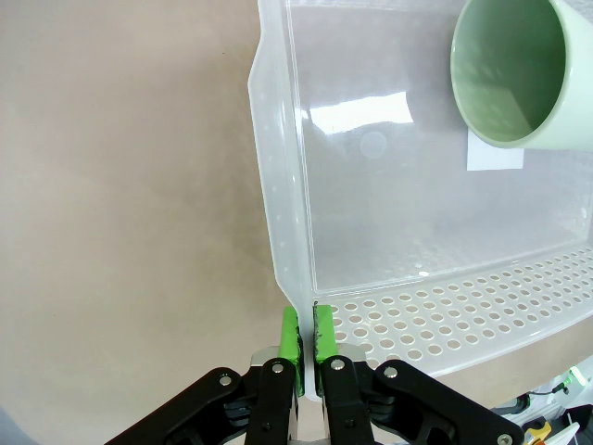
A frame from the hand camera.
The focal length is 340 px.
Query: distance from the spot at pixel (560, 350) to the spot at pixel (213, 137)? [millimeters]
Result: 407 millimetres
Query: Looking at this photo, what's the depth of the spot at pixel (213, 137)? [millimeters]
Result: 168 millimetres
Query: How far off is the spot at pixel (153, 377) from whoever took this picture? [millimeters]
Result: 226 millimetres
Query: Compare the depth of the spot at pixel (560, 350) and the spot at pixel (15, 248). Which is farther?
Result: The spot at pixel (560, 350)
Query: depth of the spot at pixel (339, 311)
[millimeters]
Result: 190 millimetres
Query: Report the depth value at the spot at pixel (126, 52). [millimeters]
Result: 146 millimetres
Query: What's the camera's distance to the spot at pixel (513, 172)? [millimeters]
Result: 192 millimetres
